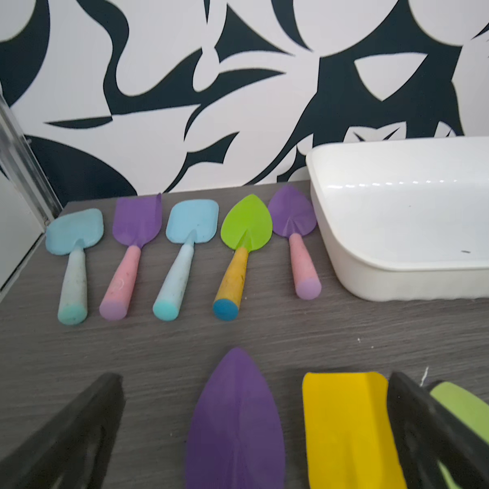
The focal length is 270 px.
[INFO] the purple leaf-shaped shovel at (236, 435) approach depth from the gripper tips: 2.1 in
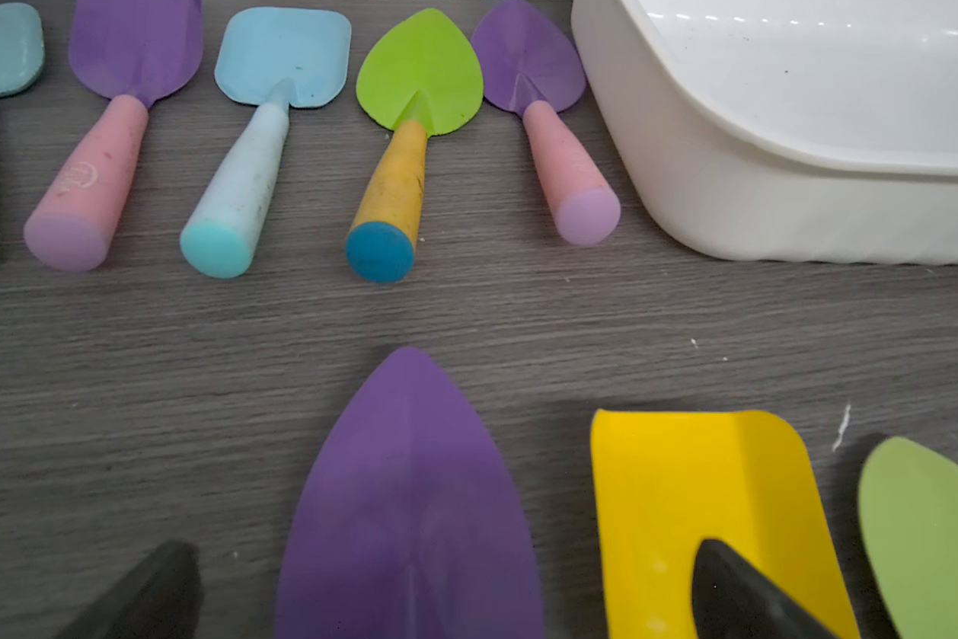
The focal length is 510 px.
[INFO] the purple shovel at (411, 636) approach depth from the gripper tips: 0.7 in
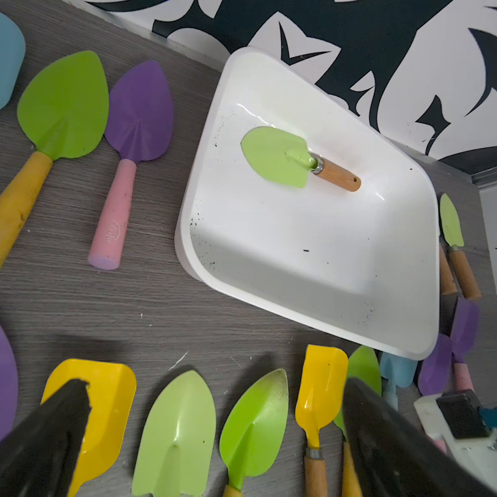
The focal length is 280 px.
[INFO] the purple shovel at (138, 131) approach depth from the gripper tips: 9.6 in
